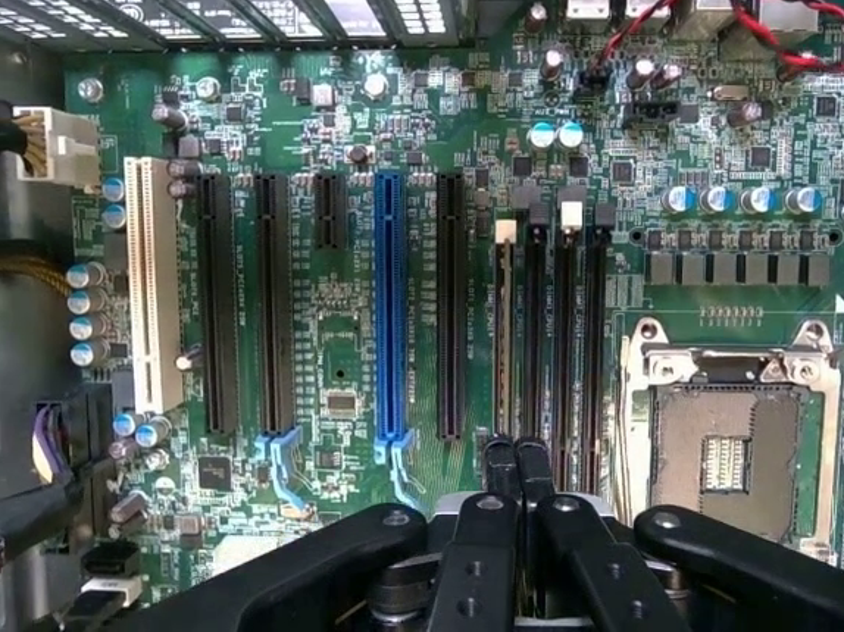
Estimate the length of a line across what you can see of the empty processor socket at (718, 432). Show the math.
Physical size ~ 7.3 cm
Opposite edges: (626, 432), (836, 434)
Size in pixels = sqrt((836 - 626)**2 + (434 - 432)**2) = 210 px
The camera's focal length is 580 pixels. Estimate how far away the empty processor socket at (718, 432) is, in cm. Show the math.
Depth = focal length * physical size / size in pixels = 580 * 7.3 / 210 = 20.2 cm
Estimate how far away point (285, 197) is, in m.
0.198
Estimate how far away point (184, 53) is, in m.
0.198
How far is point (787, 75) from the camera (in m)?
0.186
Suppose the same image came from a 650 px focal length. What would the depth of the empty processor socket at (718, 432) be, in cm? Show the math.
Depth = focal length * physical size / size in pixels = 650 * 7.3 / 210 = 22.6 cm
